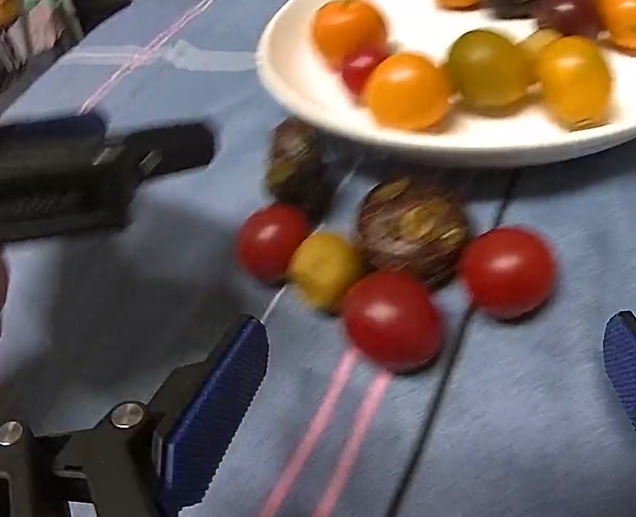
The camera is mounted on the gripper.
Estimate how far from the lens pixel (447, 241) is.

~0.155 m

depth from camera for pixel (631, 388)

~0.085 m

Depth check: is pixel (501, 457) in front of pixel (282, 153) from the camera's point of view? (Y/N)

Y

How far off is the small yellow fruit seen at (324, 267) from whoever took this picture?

~0.158 m

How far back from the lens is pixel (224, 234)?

~0.212 m

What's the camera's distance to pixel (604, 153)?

~0.171 m

